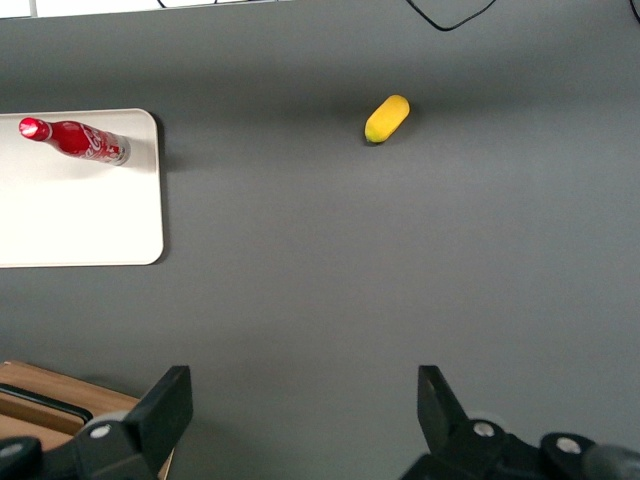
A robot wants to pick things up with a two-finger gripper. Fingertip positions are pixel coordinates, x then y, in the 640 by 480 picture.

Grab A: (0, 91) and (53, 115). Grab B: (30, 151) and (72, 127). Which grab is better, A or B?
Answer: B

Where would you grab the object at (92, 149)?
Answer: [[33, 148], [58, 114]]

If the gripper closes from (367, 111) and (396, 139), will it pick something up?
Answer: Yes

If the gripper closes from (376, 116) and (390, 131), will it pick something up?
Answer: No

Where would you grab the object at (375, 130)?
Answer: [[372, 107], [400, 134]]

